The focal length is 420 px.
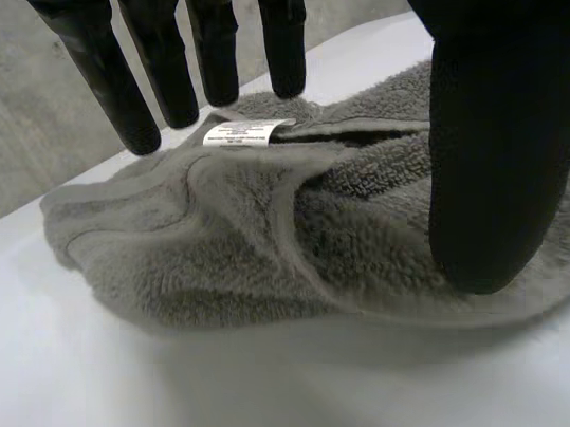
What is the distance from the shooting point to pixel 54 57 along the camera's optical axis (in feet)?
1.716

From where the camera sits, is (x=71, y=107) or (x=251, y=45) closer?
(x=71, y=107)

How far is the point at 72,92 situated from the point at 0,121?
91 mm

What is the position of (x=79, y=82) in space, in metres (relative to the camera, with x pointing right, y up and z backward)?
(-0.269, 0.172, -0.545)

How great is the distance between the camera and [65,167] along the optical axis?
0.546 m

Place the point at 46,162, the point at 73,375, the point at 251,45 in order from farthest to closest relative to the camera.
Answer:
the point at 251,45 → the point at 46,162 → the point at 73,375

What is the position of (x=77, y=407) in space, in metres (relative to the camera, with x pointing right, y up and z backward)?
(-0.076, -0.072, -0.152)

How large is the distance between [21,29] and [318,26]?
507mm

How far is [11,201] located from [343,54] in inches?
18.95

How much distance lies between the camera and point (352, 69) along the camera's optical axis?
0.479 metres

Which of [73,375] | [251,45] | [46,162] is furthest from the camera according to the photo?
[251,45]

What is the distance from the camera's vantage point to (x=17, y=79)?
50.1 centimetres

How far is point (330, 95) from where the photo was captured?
0.404 m

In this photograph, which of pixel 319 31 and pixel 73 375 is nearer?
pixel 73 375

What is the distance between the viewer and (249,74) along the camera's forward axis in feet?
2.334

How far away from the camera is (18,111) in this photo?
0.506 metres

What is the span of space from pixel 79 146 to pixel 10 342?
399 mm

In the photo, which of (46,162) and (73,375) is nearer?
(73,375)

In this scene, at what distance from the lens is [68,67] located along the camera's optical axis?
535 millimetres

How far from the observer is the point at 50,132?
0.531 meters

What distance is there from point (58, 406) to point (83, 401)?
1.1cm

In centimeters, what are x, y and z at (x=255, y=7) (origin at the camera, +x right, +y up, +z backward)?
(-5.0, 34.9, -70.1)

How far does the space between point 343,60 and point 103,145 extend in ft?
1.139
